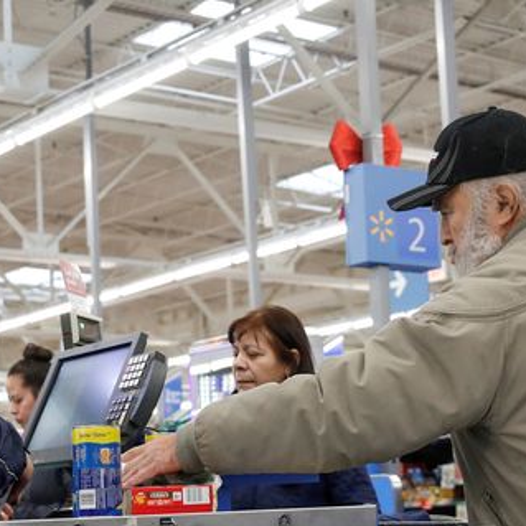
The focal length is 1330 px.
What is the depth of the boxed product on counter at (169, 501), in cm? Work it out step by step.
Opposite edges: (123, 502), (215, 500)
Physical span ≈ 14.6 cm
Span in pixels = √((215 - 123)² + (502 - 500)²) = 92 px
Depth = focal length × physical span / span in pixels = 1330 × 14.6 / 92 = 211.1 cm
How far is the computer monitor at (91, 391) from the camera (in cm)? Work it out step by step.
Opposite edges: (144, 335), (35, 465)
Physical span ≈ 38.7 cm
Span in pixels = √((144 - 35)² + (465 - 335)²) = 170 px
Depth = focal length × physical span / span in pixels = 1330 × 38.7 / 170 = 302.8 cm
